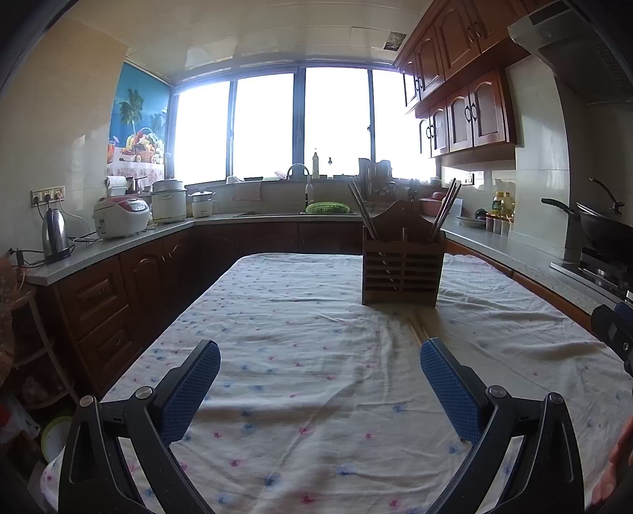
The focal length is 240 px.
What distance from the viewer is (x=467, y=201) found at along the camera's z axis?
5.670 feet

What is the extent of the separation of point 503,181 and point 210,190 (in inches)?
96.35

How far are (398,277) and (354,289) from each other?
11.9 centimetres

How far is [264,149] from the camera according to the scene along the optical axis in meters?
2.019

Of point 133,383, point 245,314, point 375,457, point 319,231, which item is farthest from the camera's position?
point 319,231

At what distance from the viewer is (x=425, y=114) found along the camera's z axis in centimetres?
167.2

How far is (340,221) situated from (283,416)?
1428 millimetres

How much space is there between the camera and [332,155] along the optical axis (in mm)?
2008

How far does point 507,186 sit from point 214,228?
1993 millimetres

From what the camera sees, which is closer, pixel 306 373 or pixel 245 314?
pixel 306 373

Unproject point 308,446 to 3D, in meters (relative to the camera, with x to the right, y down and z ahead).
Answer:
(-0.009, 0.157, 0.177)

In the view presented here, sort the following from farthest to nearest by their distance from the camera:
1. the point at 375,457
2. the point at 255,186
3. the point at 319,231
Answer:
the point at 255,186, the point at 319,231, the point at 375,457

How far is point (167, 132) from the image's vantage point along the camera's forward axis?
191.8 centimetres

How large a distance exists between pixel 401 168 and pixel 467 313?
1.917m

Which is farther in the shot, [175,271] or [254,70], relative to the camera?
[254,70]

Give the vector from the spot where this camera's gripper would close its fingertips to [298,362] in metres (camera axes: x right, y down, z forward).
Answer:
(-0.026, 0.083, 0.170)

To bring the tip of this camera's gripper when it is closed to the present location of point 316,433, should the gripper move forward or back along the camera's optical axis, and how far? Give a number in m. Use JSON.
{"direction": "forward", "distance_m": 0.061}

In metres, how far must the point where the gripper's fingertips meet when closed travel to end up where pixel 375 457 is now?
0.137

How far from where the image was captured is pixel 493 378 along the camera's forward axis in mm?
211

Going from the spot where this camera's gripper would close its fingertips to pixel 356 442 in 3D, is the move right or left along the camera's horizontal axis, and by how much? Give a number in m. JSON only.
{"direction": "right", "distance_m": 0.034}

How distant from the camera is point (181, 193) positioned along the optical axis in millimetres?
1577

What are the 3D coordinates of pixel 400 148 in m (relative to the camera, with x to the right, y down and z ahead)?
(0.745, -1.113, 1.949)

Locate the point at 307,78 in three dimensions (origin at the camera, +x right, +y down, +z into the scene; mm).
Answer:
(-113, -1825, 1793)

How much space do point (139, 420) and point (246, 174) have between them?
2.343 meters

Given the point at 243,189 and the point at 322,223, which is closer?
the point at 322,223

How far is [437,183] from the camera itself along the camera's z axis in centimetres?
206.0

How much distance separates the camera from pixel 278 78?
1795 mm
